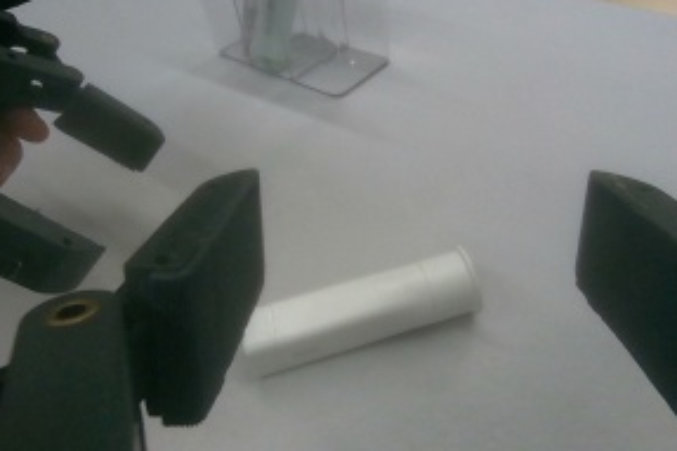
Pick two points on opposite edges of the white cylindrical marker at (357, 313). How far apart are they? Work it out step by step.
Physical span: about 2.3 cm
Opposite edges: (348, 282), (367, 343)
Span in the image = sqrt((367 - 348)^2 + (343 - 282)^2) = 64 px
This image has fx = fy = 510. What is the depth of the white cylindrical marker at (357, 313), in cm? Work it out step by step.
Depth = focal length * physical span / span in the image = 510 * 2.3 / 64 = 18.3 cm
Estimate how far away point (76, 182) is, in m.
0.29
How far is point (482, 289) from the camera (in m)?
0.21
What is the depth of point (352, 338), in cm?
18.9
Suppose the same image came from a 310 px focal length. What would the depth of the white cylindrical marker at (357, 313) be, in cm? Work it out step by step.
Depth = focal length * physical span / span in the image = 310 * 2.3 / 64 = 11.1 cm
